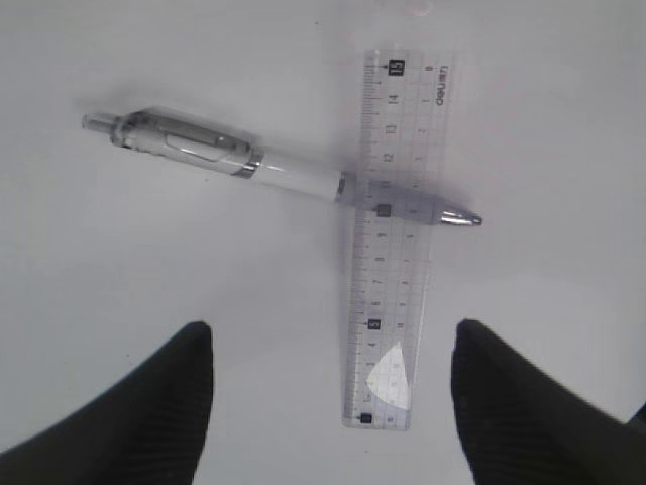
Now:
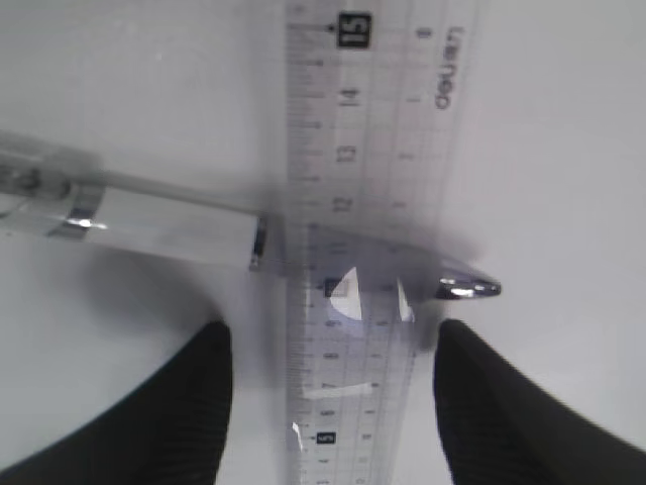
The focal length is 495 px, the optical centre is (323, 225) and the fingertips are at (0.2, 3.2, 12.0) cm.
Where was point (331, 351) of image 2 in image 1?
[380, 255]
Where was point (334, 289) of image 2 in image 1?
[382, 211]
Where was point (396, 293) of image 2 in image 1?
[417, 217]
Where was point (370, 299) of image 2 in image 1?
[403, 221]
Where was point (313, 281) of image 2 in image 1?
[370, 205]
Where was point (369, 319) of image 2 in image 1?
[402, 233]
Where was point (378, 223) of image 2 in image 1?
[406, 169]
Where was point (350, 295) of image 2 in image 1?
[391, 217]
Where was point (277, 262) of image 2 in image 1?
[350, 195]
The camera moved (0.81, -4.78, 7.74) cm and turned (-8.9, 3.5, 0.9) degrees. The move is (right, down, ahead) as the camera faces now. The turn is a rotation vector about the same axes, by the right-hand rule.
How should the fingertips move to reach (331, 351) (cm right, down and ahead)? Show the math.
In image 1: (380, 255)
Lens distortion: small
With the camera's turn undone = (380, 255) rotated by (8.9, -3.5, -0.9) degrees = (349, 177)
Parallax in y = 177 - 351 = -174 px
Pixels from centre = 177 - 225 = -48 px
Depth = (focal length × move down - pixels from centre × move ahead) / parallax = (495 × (-4.78) - (-48) × 7.74) / (-174) = (-2366.1 - (-371.52)) / (-174) = -1994.58 / (-174) = 11.5 cm
Right of the camera = (x - centre x) × depth / focal length = (331 - 323) × 11.5 / 495 = 0.2 cm
Down from the camera = (y - centre y) × depth / focal length = (351 - 225) × 11.5 / 495 = 2.9 cm
Offset = (right, down, depth) - fingertips = (0.2, 2.9, 11.5) - (0.2, 3.2, 12.0) = (0.0, -0.3, -0.5) cm
Would the fingertips close on that exact spot? yes
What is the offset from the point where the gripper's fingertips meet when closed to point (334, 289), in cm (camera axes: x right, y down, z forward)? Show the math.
In image 1: (382, 211)
Lens distortion: small
With the camera's turn undone = (382, 211) rotated by (8.9, -3.5, -0.9) degrees = (351, 133)
Parallax in y = 133 - 289 = -156 px
Pixels from centre = 133 - 225 = -92 px
Depth = (focal length × move down - pixels from centre × move ahead) / parallax = (495 × (-4.78) - (-92) × 7.74) / (-156) = (-2366.1 - (-712.08)) / (-156) = -1654.02 / (-156) = 10.6 cm
Right of the camera = (x - centre x) × depth / focal length = (334 - 323) × 10.6 / 495 = 0.2 cm
Down from the camera = (y - centre y) × depth / focal length = (289 - 225) × 10.6 / 495 = 1.4 cm
Offset = (right, down, depth) - fingertips = (0.2, 1.4, 10.6) - (0.2, 3.2, 12.0) = (0.0, -1.8, -1.4) cm
Would the fingertips close on that exact spot? no
